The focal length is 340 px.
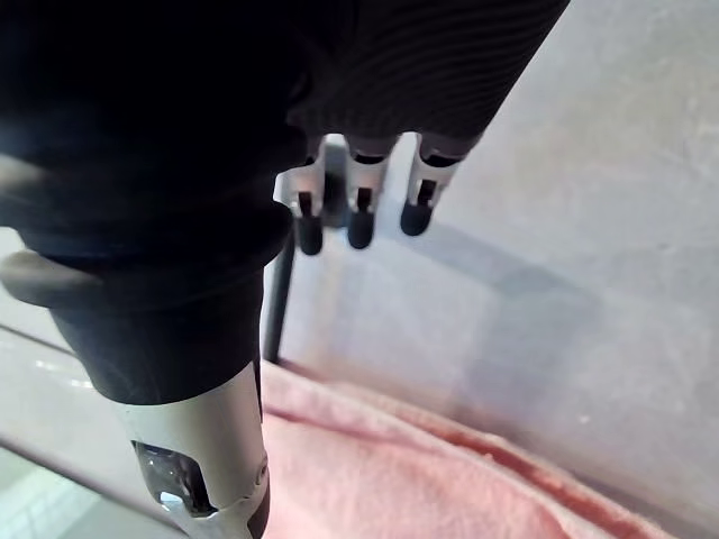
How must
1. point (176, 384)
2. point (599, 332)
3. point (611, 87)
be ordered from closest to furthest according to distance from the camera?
point (176, 384), point (611, 87), point (599, 332)

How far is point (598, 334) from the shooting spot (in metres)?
0.283

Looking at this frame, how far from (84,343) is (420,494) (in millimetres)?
313

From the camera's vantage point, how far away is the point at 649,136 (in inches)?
9.25

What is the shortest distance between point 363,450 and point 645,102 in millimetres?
350

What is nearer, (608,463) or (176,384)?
(176,384)

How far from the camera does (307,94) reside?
0.201 feet

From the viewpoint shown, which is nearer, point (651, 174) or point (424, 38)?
point (424, 38)

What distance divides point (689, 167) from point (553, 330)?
0.492 feet

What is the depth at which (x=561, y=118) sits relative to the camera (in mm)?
250

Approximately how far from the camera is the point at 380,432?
311mm

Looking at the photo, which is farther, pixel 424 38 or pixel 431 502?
pixel 431 502

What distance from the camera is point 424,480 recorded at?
0.972 ft

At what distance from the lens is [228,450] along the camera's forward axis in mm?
77

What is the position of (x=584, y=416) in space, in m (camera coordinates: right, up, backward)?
(0.212, -0.120, -0.305)

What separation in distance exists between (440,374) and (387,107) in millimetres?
306

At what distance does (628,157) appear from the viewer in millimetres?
243

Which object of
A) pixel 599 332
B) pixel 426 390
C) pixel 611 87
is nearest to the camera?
pixel 611 87

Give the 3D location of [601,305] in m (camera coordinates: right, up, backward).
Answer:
(0.206, -0.019, -0.277)

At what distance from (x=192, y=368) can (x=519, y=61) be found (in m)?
0.091

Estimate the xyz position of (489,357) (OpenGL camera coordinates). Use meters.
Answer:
(0.131, -0.070, -0.320)

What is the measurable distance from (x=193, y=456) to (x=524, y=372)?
31.3 cm

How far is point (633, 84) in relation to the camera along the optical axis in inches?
9.06
